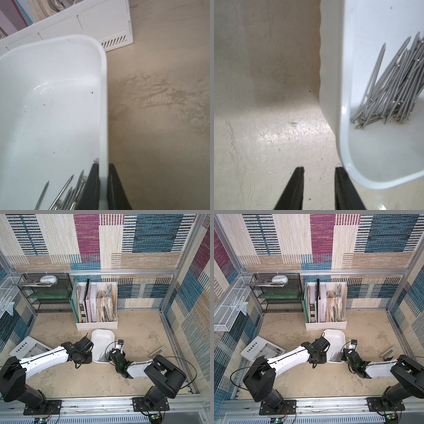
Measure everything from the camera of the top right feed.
Where's the white storage box at (x=377, y=14) relative to the claw, left or right?
right
Say whether I should move up or down, in my camera's view, to point at the white storage box at (x=377, y=14).
up
Along the line the hand is pointing, how far ahead of the fingertips does the white storage box at (x=377, y=14) lie? Roughly is fine.
approx. 10 cm
